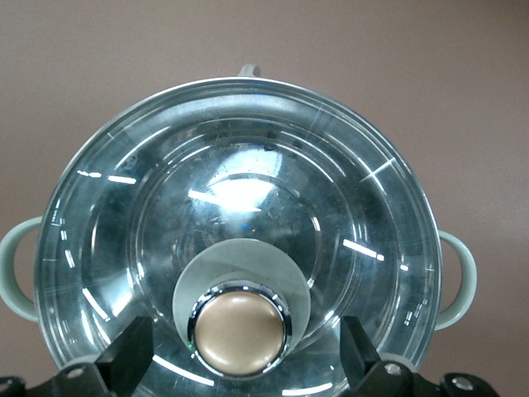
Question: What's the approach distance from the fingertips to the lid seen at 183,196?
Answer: Approx. 0.05m

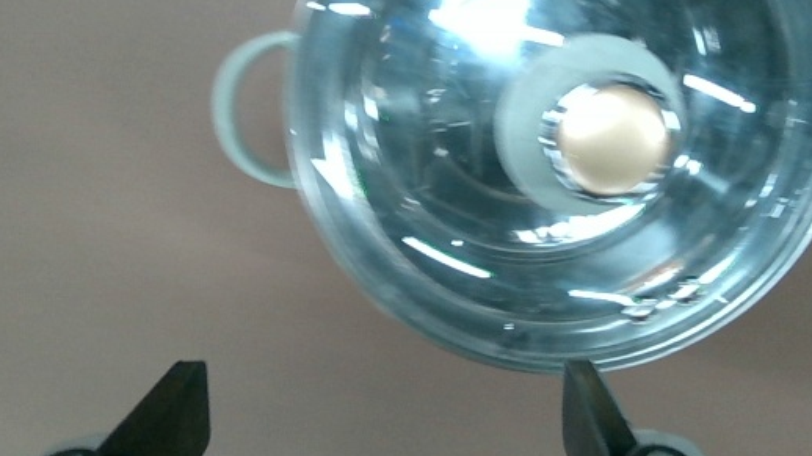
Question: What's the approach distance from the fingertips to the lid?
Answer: Approx. 0.05m

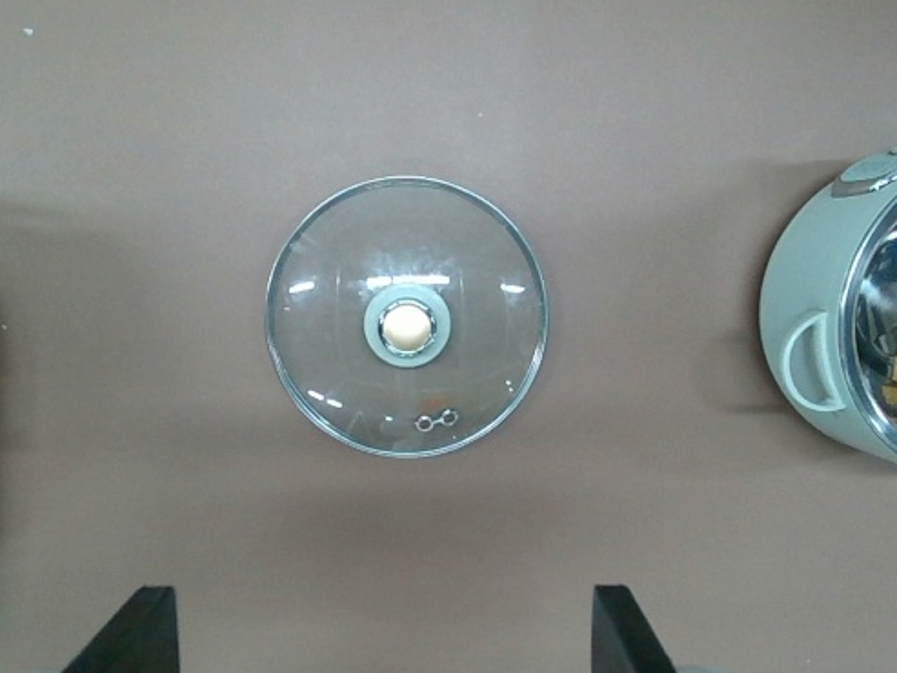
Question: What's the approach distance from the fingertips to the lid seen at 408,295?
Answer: Approx. 0.41m

